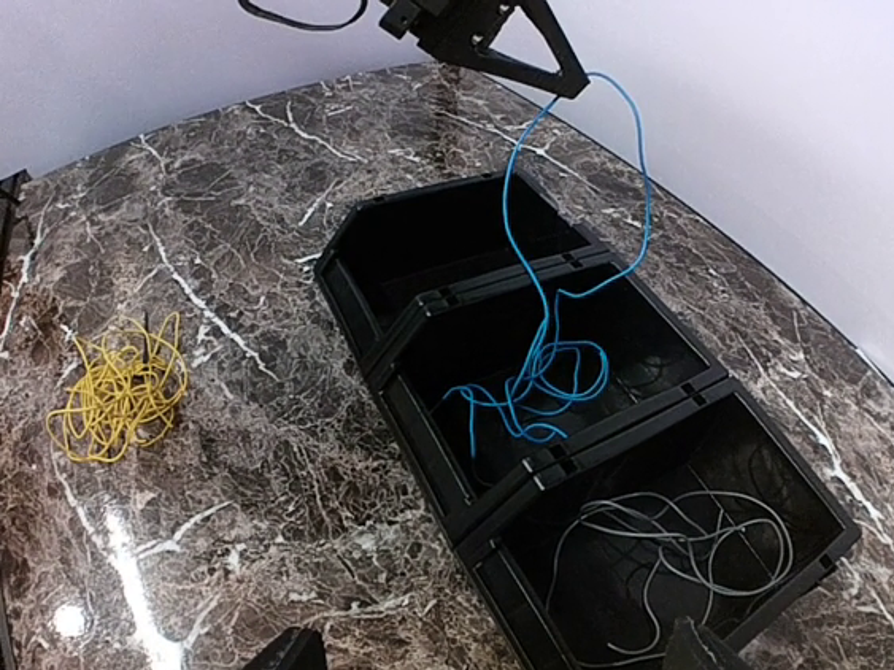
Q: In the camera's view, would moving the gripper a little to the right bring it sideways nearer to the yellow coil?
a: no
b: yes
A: a
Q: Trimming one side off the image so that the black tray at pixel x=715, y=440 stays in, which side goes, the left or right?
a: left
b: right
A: a
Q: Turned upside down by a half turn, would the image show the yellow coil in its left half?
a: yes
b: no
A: b
